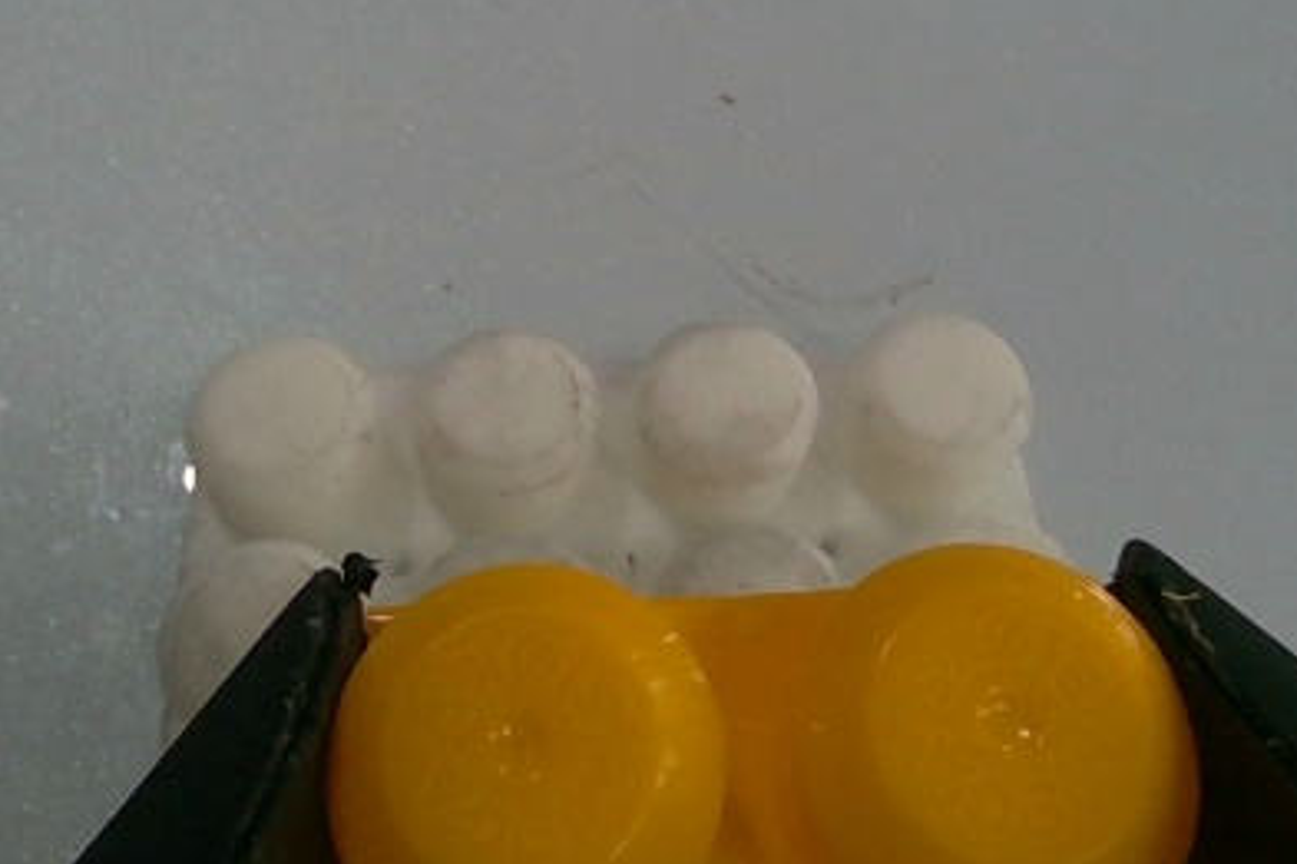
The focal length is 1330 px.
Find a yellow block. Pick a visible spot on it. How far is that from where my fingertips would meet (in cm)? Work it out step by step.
Where the fingertips would meet: at (694, 557), depth ≈ 10.2 cm
Yellow block: at (904, 789), depth ≈ 8.1 cm
Ahead = object depth - fingertip depth = 8.1 - 10.2 = -2.1 cm
Right of the fingertips ≈ 1.1 cm
Down from the fingertips ≈ 1.0 cm
Distance = √(ahead² + right² + down²) = √((-2.1)² + 1.1² + 1.0²) = 2.6 cm
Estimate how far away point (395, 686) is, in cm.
8.4
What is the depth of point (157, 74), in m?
0.255
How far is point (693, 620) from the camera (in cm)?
9.4
